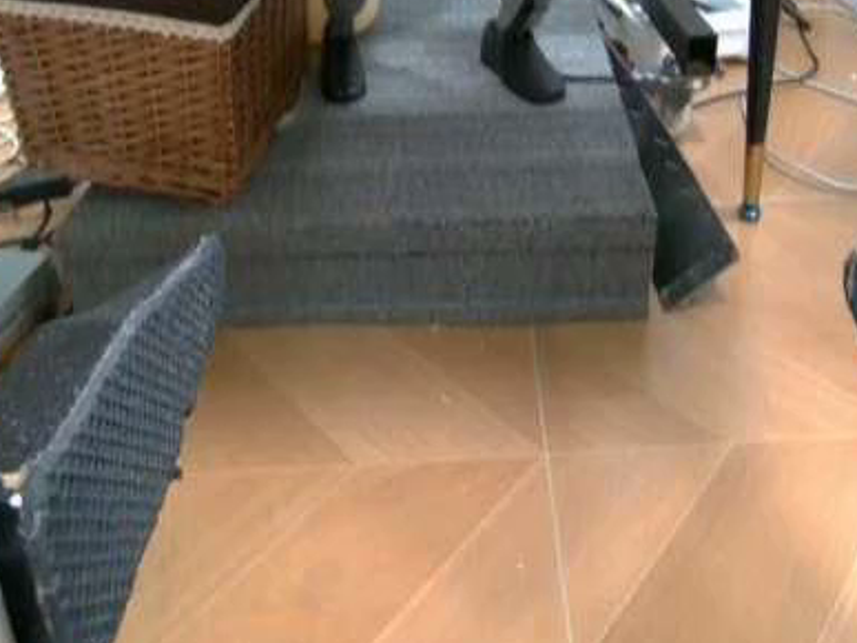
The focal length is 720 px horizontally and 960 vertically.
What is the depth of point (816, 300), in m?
0.920
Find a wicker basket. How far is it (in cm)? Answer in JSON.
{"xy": [125, 98], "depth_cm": 88.4}
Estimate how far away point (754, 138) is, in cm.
98.4
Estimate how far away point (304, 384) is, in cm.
85.9
